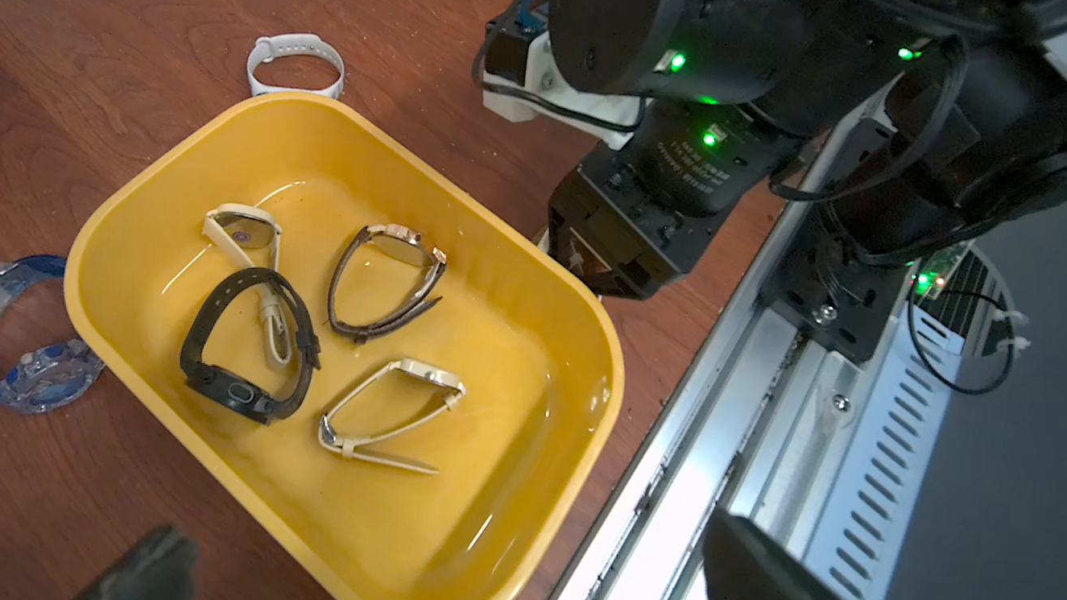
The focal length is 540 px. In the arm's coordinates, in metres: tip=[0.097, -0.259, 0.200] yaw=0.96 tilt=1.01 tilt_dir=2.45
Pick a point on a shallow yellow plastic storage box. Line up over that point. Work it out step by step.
Shallow yellow plastic storage box: pixel (420, 549)
Spot straight below the gripper: (408, 556)
Gap right in the image ≈ 0.005 m
Gap up in the image ≈ 0.003 m
Image right, in the arm's axes = (cos(yaw), sin(yaw)) = (cos(0.96), sin(0.96)) = (0.574, 0.819)
Image up, in the arm's axes = (-sin(yaw), cos(yaw)) = (-0.819, 0.574)
Move = gap right · image right + gap up · image up = 0.005 · (0.574, 0.819) + 0.003 · (-0.819, 0.574) = (0.000, 0.006) m
Goal = tip + move = (0.097, -0.259) + (0.000, 0.006) = (0.097, -0.253) m
Distance to move = √(0.000² + 0.006²) = 0.006 m
Lined up to begin with (within 0.02 m)? 0.006 < 0.02, so yes
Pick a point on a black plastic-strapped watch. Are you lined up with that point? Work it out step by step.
Black plastic-strapped watch: pixel (227, 388)
Spot straight below the gripper: (408, 556)
Gap right in the image ≈ -0.094 m
Gap up in the image ≈ 0.067 m
Image right, in the arm's axes = (cos(yaw), sin(yaw)) = (cos(0.96), sin(0.96)) = (0.574, 0.819)
Image up, in the arm's axes = (-sin(yaw), cos(yaw)) = (-0.819, 0.574)
Move = gap right · image right + gap up · image up = -0.094 · (0.574, 0.819) + 0.067 · (-0.819, 0.574) = (-0.109, -0.039) m
Goal = tip + move = (0.097, -0.259) + (-0.109, -0.039) = (-0.012, -0.298) m
Distance to move = √((-0.109)² + (-0.039)²) = 0.116 m
Lined up (within 0.02 m)? 0.116 ≥ 0.02, so no
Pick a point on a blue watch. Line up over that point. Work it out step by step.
Blue watch: pixel (55, 371)
Spot straight below the gripper: (408, 556)
Gap right in the image ≈ -0.170 m
Gap up in the image ≈ 0.070 m
Image right, in the arm's axes = (cos(yaw), sin(yaw)) = (cos(0.96), sin(0.96)) = (0.574, 0.819)
Image up, in the arm's axes = (-sin(yaw), cos(yaw)) = (-0.819, 0.574)
Move = gap right · image right + gap up · image up = -0.170 · (0.574, 0.819) + 0.070 · (-0.819, 0.574) = (-0.155, -0.099) m
Goal = tip + move = (0.097, -0.259) + (-0.155, -0.099) = (-0.058, -0.358) m
Distance to move = √((-0.155)² + (-0.099)²) = 0.184 m
Lined up to begin with (within 0.02 m)? 0.184 ≥ 0.02, so no
